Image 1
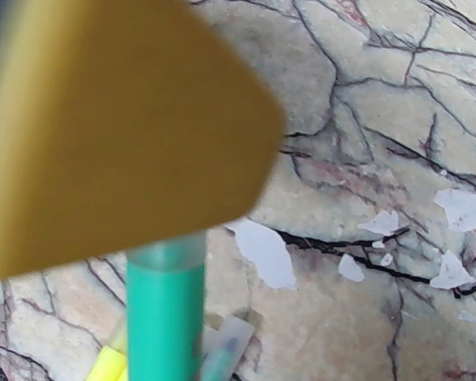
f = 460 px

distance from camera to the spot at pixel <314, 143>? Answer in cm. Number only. 25.1
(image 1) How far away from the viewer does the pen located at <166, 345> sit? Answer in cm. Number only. 7.6
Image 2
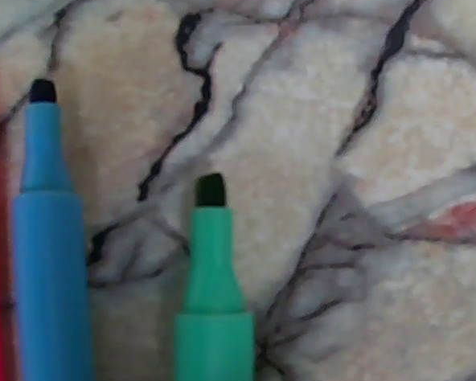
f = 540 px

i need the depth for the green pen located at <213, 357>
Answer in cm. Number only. 9.2
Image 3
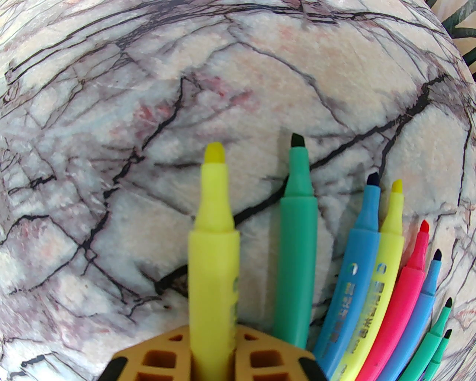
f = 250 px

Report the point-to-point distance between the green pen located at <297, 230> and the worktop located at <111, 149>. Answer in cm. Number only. 8.3
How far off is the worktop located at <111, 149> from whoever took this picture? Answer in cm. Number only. 10.2
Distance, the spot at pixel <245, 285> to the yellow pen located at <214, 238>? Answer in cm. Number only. 4.3
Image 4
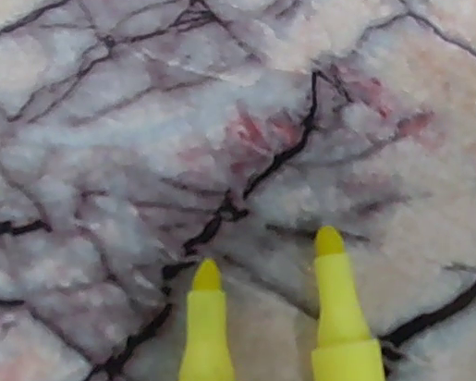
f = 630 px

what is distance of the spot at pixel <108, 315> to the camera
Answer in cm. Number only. 13.5
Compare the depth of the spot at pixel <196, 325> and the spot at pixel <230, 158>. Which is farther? spot at pixel <230, 158>
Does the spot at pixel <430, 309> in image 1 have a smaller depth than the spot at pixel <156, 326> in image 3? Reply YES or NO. NO.
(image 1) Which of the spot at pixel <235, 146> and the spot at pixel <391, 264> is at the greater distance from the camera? spot at pixel <391, 264>
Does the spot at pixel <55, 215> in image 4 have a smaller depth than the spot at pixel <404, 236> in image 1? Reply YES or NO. YES.
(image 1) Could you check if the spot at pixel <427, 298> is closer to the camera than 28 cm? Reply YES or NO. YES.
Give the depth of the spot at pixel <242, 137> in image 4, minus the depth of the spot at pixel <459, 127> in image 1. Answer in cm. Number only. -9.4
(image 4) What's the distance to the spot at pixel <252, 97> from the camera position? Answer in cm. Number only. 15.3
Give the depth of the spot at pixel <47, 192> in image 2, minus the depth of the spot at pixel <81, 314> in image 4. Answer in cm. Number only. -3.4
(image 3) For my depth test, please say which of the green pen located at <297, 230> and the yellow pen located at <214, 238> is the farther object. green pen
